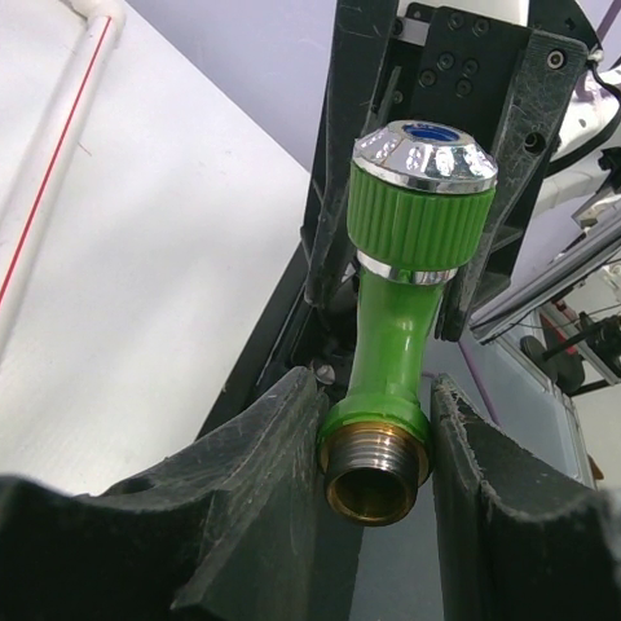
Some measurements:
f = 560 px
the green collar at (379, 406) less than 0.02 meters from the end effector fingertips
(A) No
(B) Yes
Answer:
(A) No
